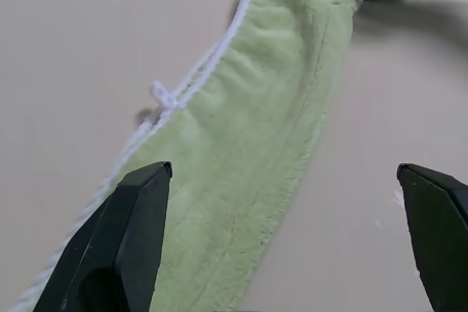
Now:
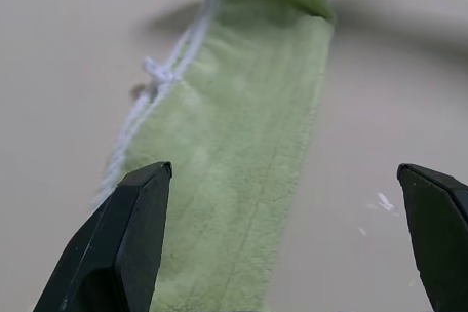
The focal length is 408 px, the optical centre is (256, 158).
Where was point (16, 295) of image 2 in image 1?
[6, 299]
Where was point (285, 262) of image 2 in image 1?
[263, 300]
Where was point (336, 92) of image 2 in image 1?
[342, 128]
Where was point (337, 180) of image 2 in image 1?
[328, 220]
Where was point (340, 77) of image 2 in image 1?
[349, 112]
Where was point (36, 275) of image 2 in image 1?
[27, 282]
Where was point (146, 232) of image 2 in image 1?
on the gripper
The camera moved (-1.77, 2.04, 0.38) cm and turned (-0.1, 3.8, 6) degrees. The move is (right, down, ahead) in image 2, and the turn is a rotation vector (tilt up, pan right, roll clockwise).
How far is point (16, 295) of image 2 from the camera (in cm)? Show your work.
In image 1: (6, 299)
Lens distortion: small
Without the rotation = (6, 299) rotated by (0.1, -3.8, -6) degrees = (-15, 332)
Parallax in y = 332 - 295 = 37 px
Pixels from centre = 332 - 158 = 174 px
Depth = (focal length * move down - pixels from centre * move ahead) / parallax = (408 * 2.04 - 174 * 0.38) / 37 = (832.32 - 66.12) / 37 = 766.2 / 37 = 20.7 cm
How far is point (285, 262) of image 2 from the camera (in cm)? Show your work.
In image 1: (263, 300)
Lens distortion: small
Without the rotation = (263, 300) rotated by (0.1, -3.8, -6) degrees = (251, 299)
Parallax in y = 299 - 262 = 37 px
Pixels from centre = 299 - 158 = 141 px
Depth = (focal length * move down - pixels from centre * move ahead) / parallax = (408 * 2.04 - 141 * 0.38) / 37 = (832.32 - 53.58) / 37 = 778.74 / 37 = 21.0 cm
